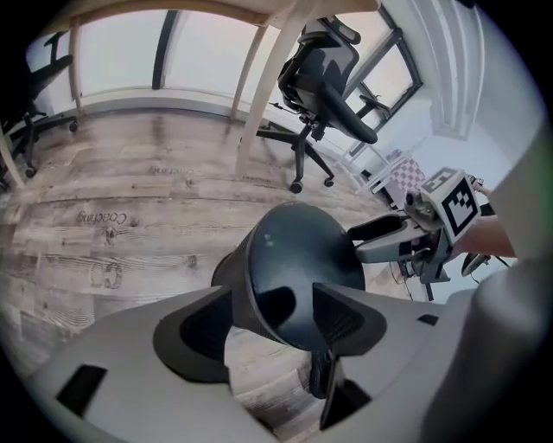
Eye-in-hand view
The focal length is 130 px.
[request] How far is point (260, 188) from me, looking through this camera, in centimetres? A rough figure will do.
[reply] 56 centimetres
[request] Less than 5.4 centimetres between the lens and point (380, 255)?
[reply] nope
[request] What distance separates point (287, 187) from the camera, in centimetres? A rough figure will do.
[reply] 65 centimetres
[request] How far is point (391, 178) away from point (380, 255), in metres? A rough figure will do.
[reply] 1.90 metres
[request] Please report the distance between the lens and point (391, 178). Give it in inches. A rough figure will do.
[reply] 51 inches
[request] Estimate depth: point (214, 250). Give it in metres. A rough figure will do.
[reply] 0.35 metres
